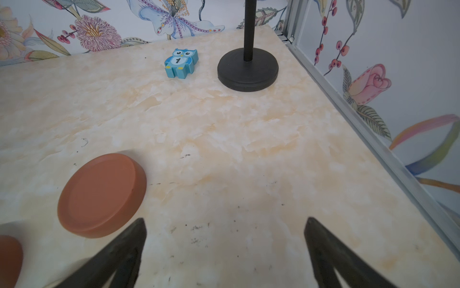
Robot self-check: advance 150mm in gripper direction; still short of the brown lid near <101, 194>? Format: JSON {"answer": false}
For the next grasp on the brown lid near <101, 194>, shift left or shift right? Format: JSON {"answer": "left"}
